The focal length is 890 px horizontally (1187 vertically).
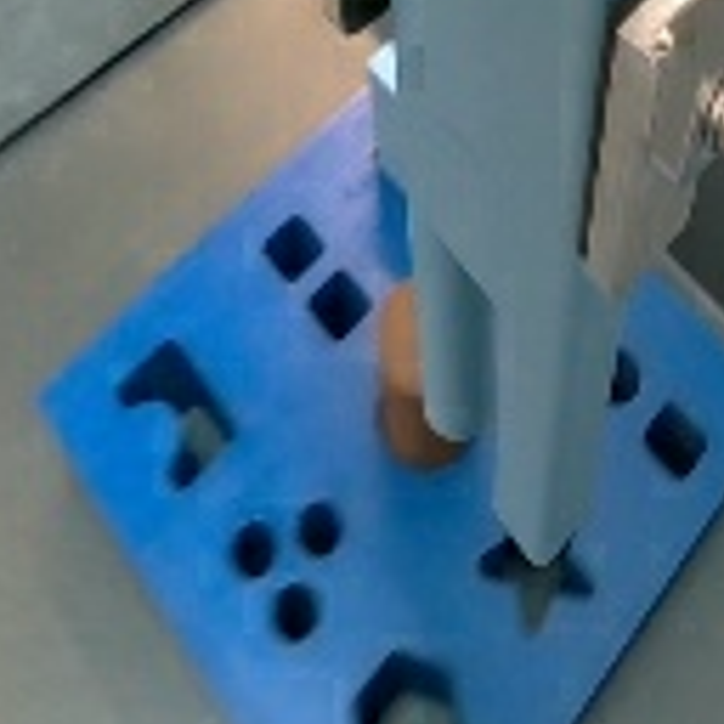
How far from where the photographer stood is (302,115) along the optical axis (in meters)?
0.507

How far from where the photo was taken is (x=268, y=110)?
0.511 meters

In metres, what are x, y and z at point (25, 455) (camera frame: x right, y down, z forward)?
(-0.159, 0.032, 0.442)

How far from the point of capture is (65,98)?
0.523 metres

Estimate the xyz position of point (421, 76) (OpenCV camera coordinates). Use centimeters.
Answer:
(1.0, -3.6, 14.7)

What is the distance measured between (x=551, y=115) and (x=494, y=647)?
24.5 centimetres

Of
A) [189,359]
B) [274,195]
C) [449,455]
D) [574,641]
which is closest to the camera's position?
[574,641]

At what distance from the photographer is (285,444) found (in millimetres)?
378

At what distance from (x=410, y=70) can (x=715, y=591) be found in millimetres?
306

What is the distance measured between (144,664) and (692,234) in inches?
11.98

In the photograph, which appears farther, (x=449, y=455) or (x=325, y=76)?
(x=325, y=76)

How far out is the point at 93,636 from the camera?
0.407 m

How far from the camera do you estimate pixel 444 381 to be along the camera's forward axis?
0.729 ft

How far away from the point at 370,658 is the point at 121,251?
23.0cm

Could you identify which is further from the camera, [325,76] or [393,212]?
[325,76]

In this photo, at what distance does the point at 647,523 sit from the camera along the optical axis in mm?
352

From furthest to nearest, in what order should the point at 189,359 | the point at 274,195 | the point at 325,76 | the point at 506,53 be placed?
the point at 325,76, the point at 274,195, the point at 189,359, the point at 506,53

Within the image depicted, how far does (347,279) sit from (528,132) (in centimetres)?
28.4

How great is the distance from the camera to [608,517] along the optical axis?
0.355m

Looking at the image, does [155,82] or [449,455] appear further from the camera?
[155,82]

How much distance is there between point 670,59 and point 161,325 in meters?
0.333

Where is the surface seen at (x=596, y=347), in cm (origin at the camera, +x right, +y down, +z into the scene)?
(4.3, -0.2, 15.9)

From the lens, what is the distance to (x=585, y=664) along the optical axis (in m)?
0.334
